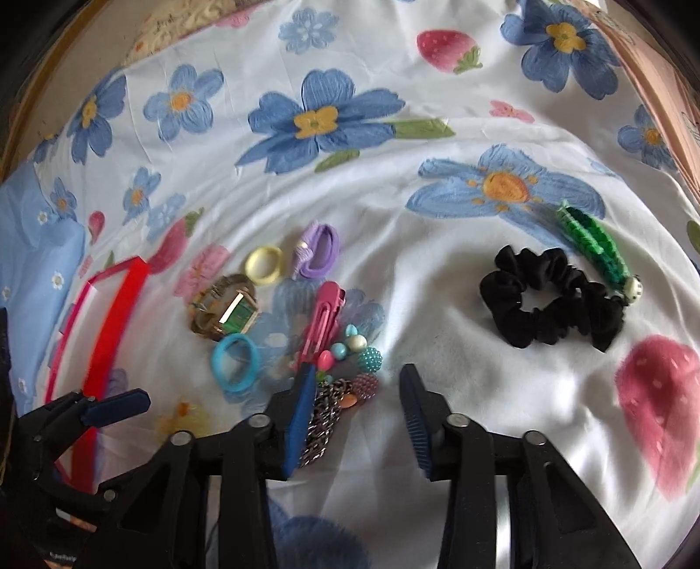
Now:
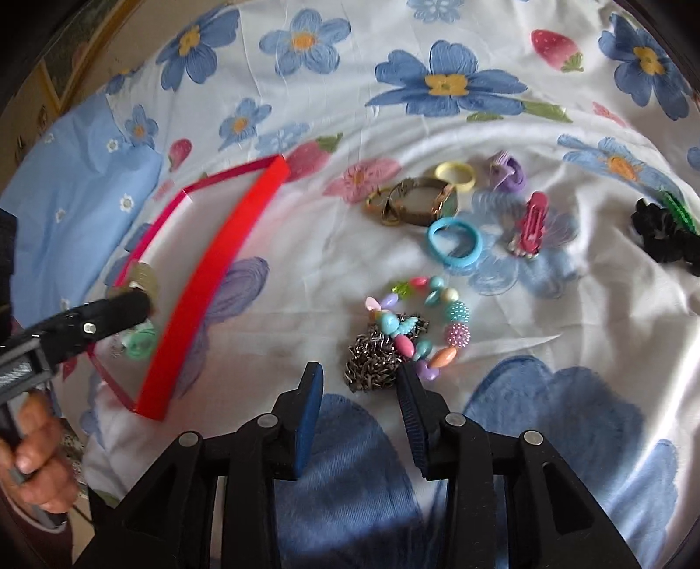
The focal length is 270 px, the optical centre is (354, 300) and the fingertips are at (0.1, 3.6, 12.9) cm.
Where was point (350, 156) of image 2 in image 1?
[202, 239]
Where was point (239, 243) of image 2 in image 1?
[114, 350]
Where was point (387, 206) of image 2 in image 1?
[194, 320]
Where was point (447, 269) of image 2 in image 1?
[225, 395]
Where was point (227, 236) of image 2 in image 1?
[104, 343]
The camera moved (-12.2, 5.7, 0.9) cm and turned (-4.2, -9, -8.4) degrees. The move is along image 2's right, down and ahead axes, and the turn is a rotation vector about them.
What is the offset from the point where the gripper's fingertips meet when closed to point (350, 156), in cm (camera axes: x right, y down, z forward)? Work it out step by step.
Match in image 1: (202, 239)
Lens distortion: too large to triangulate
Depth by eye ≈ 29.5 cm
Right of the camera ≈ -0.6 cm
Down from the camera ≈ -17.5 cm
Offset = (right, down, depth) - fingertips = (-0.6, -17.5, 29.5) - (0.1, 3.6, 12.9) = (-0.7, -21.1, 16.6) cm
Would closing now pinch that exact spot? no
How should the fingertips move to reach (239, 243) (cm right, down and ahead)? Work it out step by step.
Match in image 1: (114, 350)
Lens distortion: too large to triangulate
Depth by eye ≈ 22.5 cm
Right of the camera ≈ -10.4 cm
Down from the camera ≈ -5.1 cm
Offset = (right, down, depth) - fingertips = (-10.4, -5.1, 22.5) - (0.1, 3.6, 12.9) = (-10.5, -8.7, 9.6) cm
Would closing now pinch that exact spot? no
